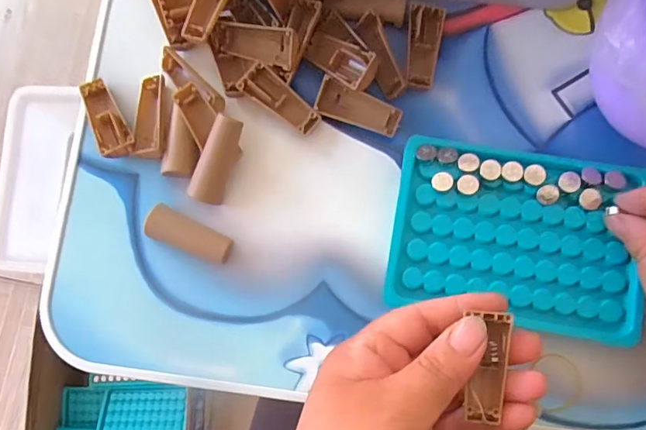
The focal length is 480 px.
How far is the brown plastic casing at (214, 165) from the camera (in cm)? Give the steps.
Opposite edges: (233, 118), (202, 202)
Physical size ≈ 5.1 cm
Size in the image = √((233 − 202)² + (202 − 118)²) = 90 px
Depth = focal length × physical size ÷ size in the image = 480 × 5.1 ÷ 90 = 27.2 cm
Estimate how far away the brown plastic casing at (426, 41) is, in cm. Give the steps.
Opposite edges: (428, 5), (416, 88)
Physical size ≈ 5.0 cm
Size in the image = √((428 − 416)² + (88 − 5)²) = 84 px
Depth = focal length × physical size ÷ size in the image = 480 × 5.0 ÷ 84 = 28.6 cm
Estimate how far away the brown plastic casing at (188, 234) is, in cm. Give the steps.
Opposite edges: (147, 216), (228, 256)
Physical size ≈ 5.2 cm
Size in the image = √((228 − 147)² + (256 − 216)²) = 90 px
Depth = focal length × physical size ÷ size in the image = 480 × 5.2 ÷ 90 = 27.7 cm
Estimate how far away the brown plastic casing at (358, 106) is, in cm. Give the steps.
Opposite edges: (318, 92), (397, 129)
Physical size ≈ 5.1 cm
Size in the image = √((397 − 318)² + (129 − 92)²) = 87 px
Depth = focal length × physical size ÷ size in the image = 480 × 5.1 ÷ 87 = 28.1 cm
